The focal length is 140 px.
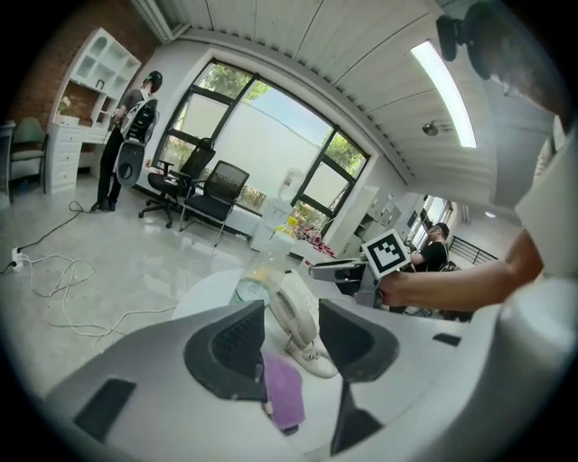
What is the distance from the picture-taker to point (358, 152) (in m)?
2.481

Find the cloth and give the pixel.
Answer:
(286, 397)

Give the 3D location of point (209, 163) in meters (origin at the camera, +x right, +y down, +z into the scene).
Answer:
(-1.410, -1.197, 1.986)

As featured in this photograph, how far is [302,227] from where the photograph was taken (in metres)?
2.760

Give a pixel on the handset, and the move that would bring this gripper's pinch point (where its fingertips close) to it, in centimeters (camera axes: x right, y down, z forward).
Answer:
[293, 310], offset (-0.2, 14.1, 19.9)

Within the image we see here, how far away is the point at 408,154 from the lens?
79.35 inches

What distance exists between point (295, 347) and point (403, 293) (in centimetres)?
27.0

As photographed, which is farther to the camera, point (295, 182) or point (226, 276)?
point (295, 182)

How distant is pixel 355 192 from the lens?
255.7 centimetres

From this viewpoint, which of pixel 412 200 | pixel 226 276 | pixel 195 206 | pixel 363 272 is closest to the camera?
pixel 363 272

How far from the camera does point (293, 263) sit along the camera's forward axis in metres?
2.392

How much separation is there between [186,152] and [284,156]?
1.763 meters

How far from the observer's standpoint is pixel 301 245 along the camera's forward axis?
8.313ft

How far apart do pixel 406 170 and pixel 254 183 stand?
341.4 cm

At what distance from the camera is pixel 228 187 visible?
5.444ft

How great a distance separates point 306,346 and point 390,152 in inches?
133.32

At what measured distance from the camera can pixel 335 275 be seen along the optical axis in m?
0.267

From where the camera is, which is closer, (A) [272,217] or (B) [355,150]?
(A) [272,217]

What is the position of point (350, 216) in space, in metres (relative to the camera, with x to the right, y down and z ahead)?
(1.117, -0.317, 2.429)
